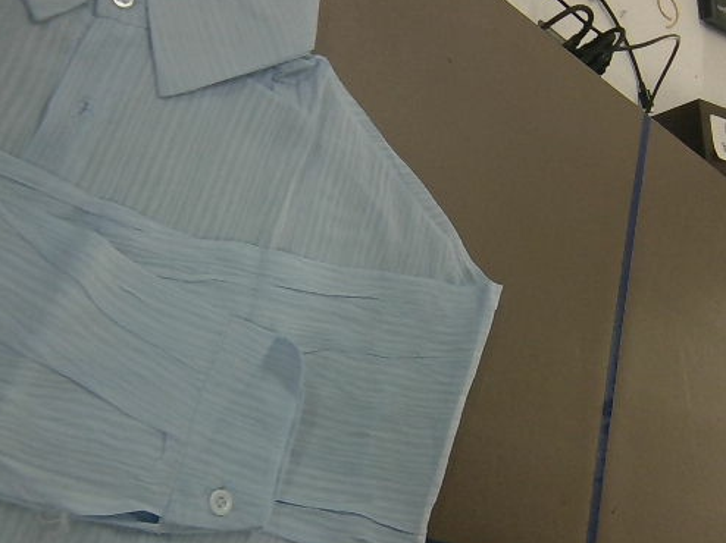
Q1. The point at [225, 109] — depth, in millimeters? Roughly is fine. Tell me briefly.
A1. The distance from the camera to the point at [225, 109] is 381 mm.

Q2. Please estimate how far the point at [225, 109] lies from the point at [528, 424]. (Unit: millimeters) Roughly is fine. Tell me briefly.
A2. A string stretched from the point at [225, 109] to the point at [528, 424] would measure 293 mm.

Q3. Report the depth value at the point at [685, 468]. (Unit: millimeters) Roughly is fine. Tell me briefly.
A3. Seen from the camera, the point at [685, 468] lies at a depth of 580 mm.

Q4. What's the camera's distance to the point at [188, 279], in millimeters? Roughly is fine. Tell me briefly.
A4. Seen from the camera, the point at [188, 279] lies at a depth of 350 mm.

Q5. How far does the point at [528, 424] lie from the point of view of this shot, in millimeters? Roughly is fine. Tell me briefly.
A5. Measured from the camera, the point at [528, 424] is 481 mm away.

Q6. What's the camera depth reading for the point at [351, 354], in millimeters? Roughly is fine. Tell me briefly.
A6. The point at [351, 354] appears at a camera distance of 403 mm.

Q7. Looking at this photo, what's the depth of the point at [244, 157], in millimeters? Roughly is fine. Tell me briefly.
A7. The range from the camera to the point at [244, 157] is 382 mm.

